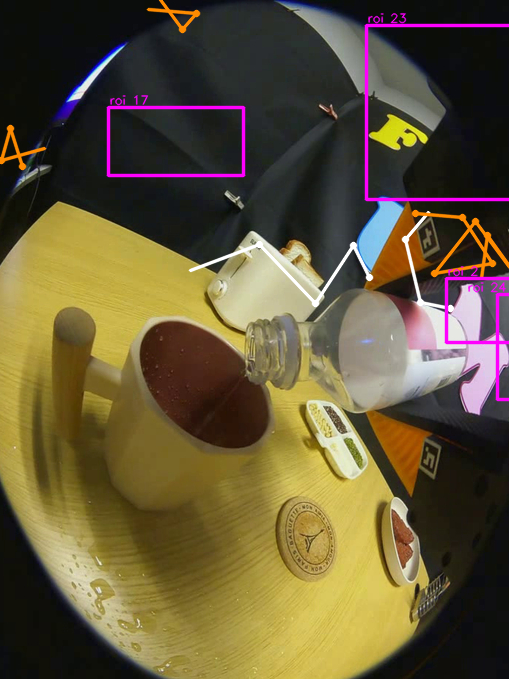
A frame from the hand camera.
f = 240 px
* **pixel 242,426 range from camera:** 11.7 centimeters
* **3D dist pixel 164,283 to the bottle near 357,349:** 40.0 centimeters
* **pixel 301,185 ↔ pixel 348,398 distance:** 100.9 centimeters
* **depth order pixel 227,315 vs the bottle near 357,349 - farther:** pixel 227,315
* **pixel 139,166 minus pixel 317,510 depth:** 50.0 centimeters
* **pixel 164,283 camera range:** 39.7 centimeters
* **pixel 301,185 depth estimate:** 83.6 centimeters
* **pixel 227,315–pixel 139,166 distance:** 91.8 centimeters
